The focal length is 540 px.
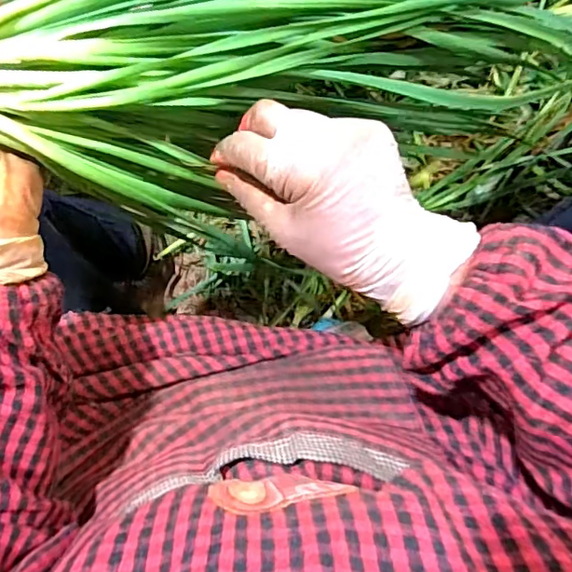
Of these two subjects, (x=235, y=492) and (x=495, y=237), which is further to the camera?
(x=495, y=237)

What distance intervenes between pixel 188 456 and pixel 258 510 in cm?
12.1

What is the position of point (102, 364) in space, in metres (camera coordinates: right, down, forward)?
(-0.143, 0.059, 0.405)

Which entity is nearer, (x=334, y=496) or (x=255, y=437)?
(x=334, y=496)

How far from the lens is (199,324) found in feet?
1.378

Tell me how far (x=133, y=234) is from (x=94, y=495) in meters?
0.403

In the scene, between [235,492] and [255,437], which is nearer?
[235,492]

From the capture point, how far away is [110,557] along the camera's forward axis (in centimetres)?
22.4

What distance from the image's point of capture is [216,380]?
0.397 m

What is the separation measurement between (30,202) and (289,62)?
168 mm

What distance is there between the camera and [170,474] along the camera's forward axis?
0.328m

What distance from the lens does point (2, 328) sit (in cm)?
25.1

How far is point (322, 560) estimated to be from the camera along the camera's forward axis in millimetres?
209

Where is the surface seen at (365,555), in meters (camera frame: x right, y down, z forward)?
(0.026, 0.096, 0.214)

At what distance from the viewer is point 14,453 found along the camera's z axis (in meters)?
0.283

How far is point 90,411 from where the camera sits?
412 mm

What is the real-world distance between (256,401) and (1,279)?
19.9 cm

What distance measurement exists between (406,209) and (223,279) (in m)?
0.532

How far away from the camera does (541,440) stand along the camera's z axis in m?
0.284

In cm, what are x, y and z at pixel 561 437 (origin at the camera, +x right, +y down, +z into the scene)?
(12.2, 6.7, 28.1)

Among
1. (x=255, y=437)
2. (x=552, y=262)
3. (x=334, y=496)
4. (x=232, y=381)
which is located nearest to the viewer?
(x=334, y=496)

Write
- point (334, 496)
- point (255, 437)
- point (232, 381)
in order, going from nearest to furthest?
point (334, 496) < point (255, 437) < point (232, 381)
